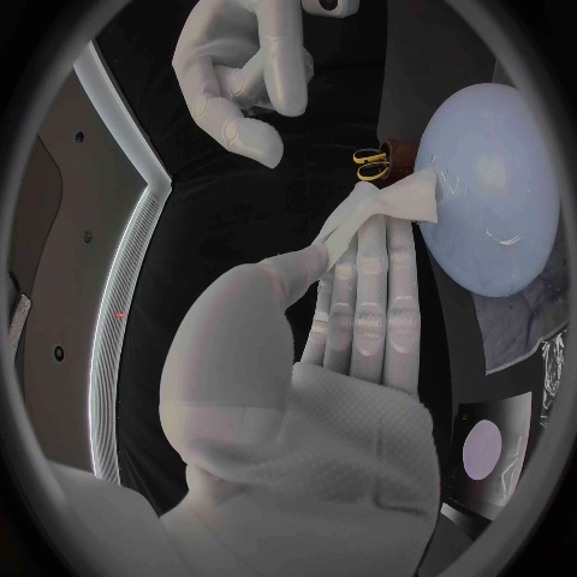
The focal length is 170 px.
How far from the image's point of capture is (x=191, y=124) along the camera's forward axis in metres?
0.757

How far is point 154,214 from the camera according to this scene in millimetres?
946

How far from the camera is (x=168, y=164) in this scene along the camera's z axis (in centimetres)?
97.7

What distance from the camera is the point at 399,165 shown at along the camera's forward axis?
0.954 ft

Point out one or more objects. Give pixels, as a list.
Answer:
- twisted mask [374,216]

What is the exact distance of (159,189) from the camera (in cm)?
95.8

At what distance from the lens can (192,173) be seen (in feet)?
3.464

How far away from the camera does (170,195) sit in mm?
1065

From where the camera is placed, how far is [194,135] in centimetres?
82.4
